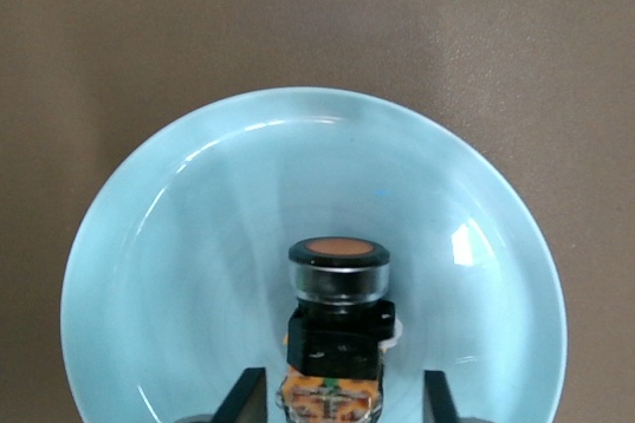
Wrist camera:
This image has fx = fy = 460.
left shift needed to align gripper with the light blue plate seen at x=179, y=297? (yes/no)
Yes
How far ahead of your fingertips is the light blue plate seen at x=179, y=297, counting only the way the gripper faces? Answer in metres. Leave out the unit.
0.019
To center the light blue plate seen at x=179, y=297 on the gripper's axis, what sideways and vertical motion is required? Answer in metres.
left by 0.067 and up by 0.031
